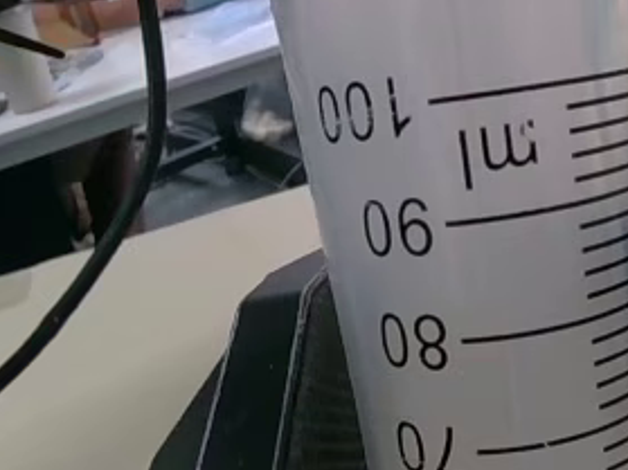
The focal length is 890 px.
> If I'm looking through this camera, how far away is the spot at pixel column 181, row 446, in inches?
2.7 inches
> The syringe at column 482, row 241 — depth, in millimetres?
70 millimetres
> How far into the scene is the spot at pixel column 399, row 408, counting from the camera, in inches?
3.0 inches
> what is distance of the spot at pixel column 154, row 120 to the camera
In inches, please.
10.7 inches
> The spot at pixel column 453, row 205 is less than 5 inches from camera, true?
Yes
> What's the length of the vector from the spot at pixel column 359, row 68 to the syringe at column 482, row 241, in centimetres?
1.7 centimetres
